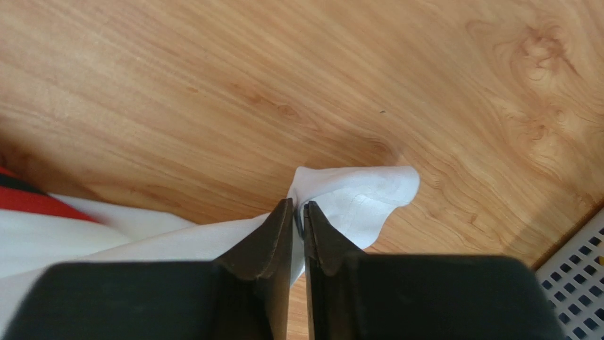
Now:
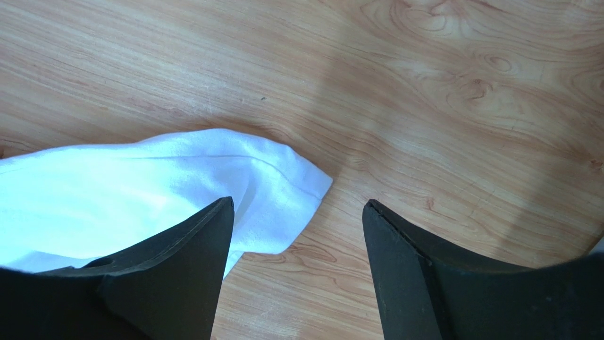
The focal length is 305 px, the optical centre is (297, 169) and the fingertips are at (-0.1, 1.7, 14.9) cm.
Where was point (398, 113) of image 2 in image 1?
[482, 143]
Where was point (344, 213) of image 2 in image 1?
[408, 224]
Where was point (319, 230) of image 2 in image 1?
[383, 240]
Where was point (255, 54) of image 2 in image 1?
[392, 66]
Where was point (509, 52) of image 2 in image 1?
[568, 108]
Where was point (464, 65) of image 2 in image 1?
[539, 112]
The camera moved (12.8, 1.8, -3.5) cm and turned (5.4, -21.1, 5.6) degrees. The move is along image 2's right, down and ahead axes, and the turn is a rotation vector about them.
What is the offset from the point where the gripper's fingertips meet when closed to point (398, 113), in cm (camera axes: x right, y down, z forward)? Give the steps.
In image 1: (482, 143)
Lens distortion: small
Corrected for the turn = (482, 143) rotated by (-5.4, 21.1, -5.6) degrees = (685, 136)
Shift in x = 685 − 398 = 287 px
Pixels from centre = 685 − 297 = 388 px
Depth = (focal length × move right − pixels from centre × move ahead) / shift = (305 × 12.8 − 388 × (-3.5)) / 287 = (3904 − (-1358)) / 287 = 5262 / 287 = 18.3 cm
Right of the camera = (x − centre x) × depth / focal length = (398 − 297) × 18.3 / 305 = 6.1 cm
Down from the camera = (y − centre y) × depth / focal length = (113 − 169) × 18.3 / 305 = -3.4 cm
From the fingertips = (right, down, depth) − fingertips = (6.1, -3.4, 18.3) − (-0.1, 1.7, 14.9) = (6.2, -5.1, 3.4) cm
Would closing now pinch that exact spot? no
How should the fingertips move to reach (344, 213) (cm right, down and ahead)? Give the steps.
In image 1: (408, 224)
Lens distortion: small
Corrected for the turn = (408, 224) rotated by (-5.4, 21.1, -5.6) degrees = (577, 252)
Shift in x = 577 − 344 = 233 px
Pixels from centre = 577 − 297 = 280 px
Depth = (focal length × move right − pixels from centre × move ahead) / shift = (305 × 12.8 − 280 × (-3.5)) / 233 = (3904 − (-980)) / 233 = 4884 / 233 = 21.0 cm
Right of the camera = (x − centre x) × depth / focal length = (344 − 297) × 21.0 / 305 = 3.2 cm
Down from the camera = (y − centre y) × depth / focal length = (213 − 169) × 21.0 / 305 = 3.0 cm
From the fingertips = (right, down, depth) − fingertips = (3.2, 3.0, 21.0) − (-0.1, 1.7, 14.9) = (3.3, 1.3, 6.1) cm
Would closing now pinch that exact spot? no
